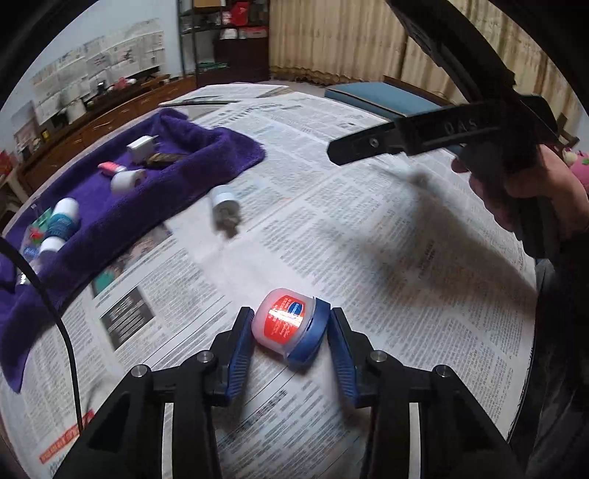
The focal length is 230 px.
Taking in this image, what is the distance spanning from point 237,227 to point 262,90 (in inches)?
17.10

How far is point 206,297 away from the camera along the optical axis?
133mm

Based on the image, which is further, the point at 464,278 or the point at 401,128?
the point at 464,278

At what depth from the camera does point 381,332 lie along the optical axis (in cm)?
12.3

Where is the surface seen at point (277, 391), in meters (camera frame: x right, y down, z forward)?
(-0.007, 0.070, 0.103)

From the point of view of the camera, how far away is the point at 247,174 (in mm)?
208

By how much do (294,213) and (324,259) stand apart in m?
0.048

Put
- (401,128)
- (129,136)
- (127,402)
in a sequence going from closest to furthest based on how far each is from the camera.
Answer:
(127,402)
(401,128)
(129,136)

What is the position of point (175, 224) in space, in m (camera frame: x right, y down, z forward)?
(-0.095, -0.026, 0.168)

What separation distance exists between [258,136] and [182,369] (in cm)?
27.5

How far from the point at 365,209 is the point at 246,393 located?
0.164 metres

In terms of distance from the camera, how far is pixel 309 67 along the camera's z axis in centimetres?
186.9

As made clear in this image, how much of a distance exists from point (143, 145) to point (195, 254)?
0.617 feet

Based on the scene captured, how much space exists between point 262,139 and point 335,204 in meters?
0.142

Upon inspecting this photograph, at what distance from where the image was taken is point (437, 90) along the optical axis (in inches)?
47.19

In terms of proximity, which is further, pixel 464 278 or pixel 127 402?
pixel 464 278

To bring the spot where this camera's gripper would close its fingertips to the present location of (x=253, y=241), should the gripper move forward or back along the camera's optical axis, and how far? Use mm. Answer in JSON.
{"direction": "forward", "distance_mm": 29}

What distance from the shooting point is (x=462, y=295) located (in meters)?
0.137

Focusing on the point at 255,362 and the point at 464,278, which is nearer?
the point at 255,362

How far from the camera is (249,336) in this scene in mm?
105

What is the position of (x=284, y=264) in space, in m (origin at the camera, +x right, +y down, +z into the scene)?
(-0.004, 0.005, 0.149)

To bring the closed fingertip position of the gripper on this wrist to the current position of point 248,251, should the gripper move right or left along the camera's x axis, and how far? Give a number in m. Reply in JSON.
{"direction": "left", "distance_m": 0.029}

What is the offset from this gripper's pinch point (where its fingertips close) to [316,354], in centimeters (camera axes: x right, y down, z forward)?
(1.5, 1.9, -1.4)

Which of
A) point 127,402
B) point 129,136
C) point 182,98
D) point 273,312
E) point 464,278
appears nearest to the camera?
point 127,402

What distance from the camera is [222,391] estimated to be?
6.3 cm

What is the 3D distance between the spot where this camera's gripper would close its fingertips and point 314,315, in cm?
2.8

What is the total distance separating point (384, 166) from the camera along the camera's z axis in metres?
0.228
